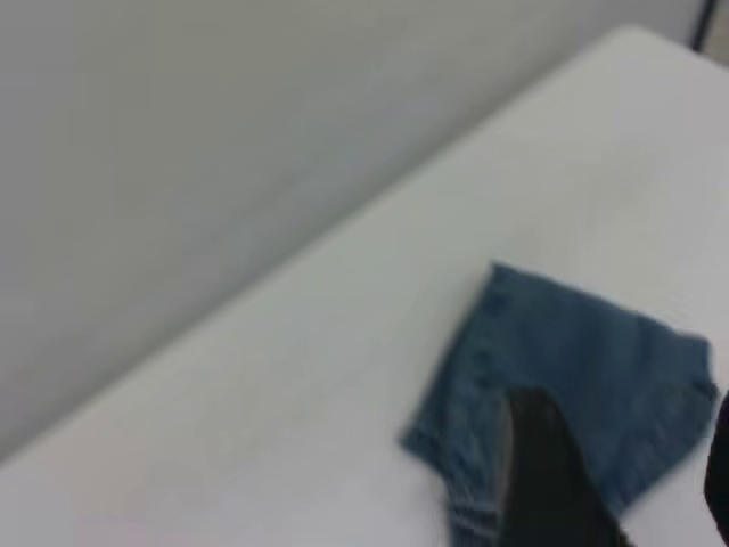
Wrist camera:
Query: Which is farther away in this picture, the surface at <460, 521> or the surface at <177, 323>?
Result: surface at <177, 323>
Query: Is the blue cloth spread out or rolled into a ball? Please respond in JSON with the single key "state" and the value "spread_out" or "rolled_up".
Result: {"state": "spread_out"}
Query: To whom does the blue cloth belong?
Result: Cannot be determined from the photo.
Query: Compute the depth of the grey wall at <227, 137> in camera coordinates. (Unit: metres) Just the number.
Result: 0.703
Query: At what distance from the camera does the spot at <570, 366> appear (metres)? Just the number.
Result: 0.649
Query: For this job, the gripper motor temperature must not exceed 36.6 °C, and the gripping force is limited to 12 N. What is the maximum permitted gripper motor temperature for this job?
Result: 36.6 °C
Query: Which is at less depth: the surface at <510, 254> or the surface at <175, 137>?
Result: surface at <175, 137>
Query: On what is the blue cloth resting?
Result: The blue cloth is resting on a flat white surface.
